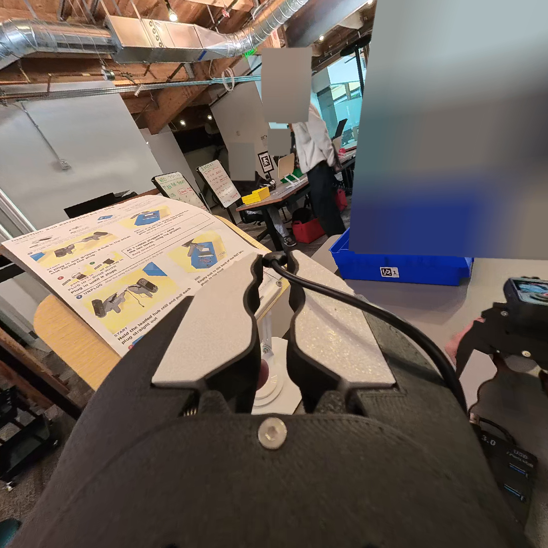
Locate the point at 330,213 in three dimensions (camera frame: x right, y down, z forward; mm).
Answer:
(596, -641, 2430)

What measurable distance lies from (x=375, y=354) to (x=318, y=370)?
0.02 meters

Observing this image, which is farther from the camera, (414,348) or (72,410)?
(72,410)

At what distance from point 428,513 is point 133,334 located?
33.8 cm

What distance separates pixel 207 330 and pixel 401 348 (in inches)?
2.47

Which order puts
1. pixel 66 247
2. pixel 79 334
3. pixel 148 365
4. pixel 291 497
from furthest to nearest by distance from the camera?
pixel 66 247 → pixel 79 334 → pixel 148 365 → pixel 291 497

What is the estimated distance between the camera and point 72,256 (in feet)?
1.16

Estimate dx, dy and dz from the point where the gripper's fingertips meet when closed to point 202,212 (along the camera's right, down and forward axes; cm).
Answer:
(-15.1, -11.9, 34.0)

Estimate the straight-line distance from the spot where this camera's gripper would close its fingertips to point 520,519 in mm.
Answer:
328

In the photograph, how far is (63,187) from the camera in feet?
11.06

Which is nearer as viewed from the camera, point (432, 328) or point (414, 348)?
point (414, 348)

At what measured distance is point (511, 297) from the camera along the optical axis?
22.4cm

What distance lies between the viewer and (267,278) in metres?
0.40

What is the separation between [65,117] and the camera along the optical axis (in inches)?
133.32

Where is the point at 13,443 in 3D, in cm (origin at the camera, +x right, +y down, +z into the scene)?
(-175.2, 114.1, 154.9)

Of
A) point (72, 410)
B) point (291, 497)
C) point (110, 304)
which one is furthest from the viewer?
point (72, 410)

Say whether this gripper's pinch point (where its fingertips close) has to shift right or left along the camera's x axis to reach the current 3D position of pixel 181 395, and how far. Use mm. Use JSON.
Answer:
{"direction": "left", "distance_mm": 25}

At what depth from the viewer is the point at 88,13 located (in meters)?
2.75

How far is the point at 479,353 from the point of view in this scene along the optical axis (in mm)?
264

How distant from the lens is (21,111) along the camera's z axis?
10.041 feet

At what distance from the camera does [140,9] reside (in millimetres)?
3200

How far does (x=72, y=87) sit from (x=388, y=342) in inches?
202.93

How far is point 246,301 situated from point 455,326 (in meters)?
0.47

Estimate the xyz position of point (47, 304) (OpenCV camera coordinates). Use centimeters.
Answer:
(-29.0, 3.9, 29.5)

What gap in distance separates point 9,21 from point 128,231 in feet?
10.60

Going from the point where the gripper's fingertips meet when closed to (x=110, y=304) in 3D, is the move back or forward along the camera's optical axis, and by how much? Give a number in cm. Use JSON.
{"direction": "forward", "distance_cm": 17.1}

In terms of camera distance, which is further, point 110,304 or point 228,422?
point 110,304
